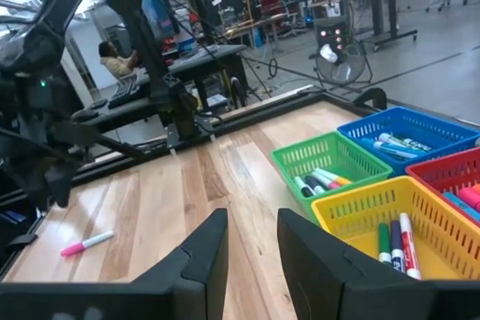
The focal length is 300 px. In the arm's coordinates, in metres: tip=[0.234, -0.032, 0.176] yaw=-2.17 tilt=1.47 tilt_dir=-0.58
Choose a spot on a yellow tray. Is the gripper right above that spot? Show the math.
Yellow tray: pixel (460, 254)
Where the gripper would land: below the image
Gap right in the image ≈ 0.165 m
Gap up in the image ≈ 0.111 m
Image right, in the arm's axes = (cos(yaw), sin(yaw)) = (cos(-2.17), sin(-2.17)) = (-0.564, -0.826)
Image up, in the arm's axes = (-sin(yaw), cos(yaw)) = (0.826, -0.564)
Move = gap right × image right + gap up × image up = 0.165 × (-0.564, -0.826) + 0.111 × (0.826, -0.564) = (-0.001, -0.199) m
New position = tip + move = (0.234, -0.032) + (-0.001, -0.199) = (0.233, -0.231) m
Distance to move = √((-0.001)² + (-0.199)²) = 0.199 m
Lined up (within 0.02 m)? 0.199 ≥ 0.02, so no
